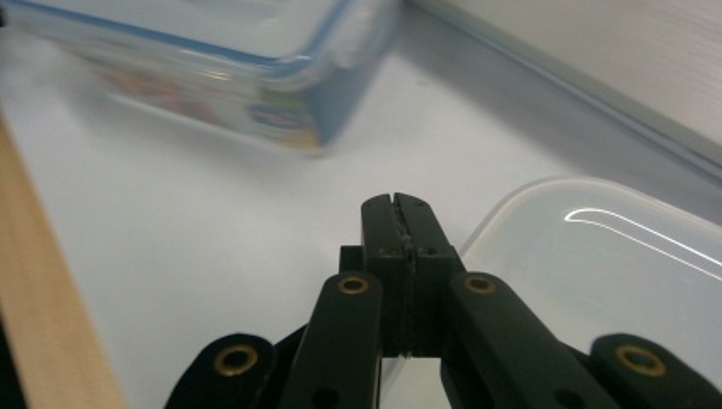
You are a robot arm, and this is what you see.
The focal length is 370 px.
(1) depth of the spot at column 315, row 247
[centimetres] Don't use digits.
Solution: Eighteen centimetres.
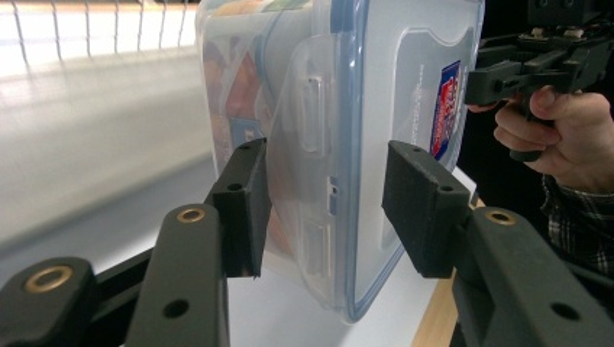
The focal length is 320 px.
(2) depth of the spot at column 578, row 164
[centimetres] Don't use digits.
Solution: Twenty-seven centimetres.
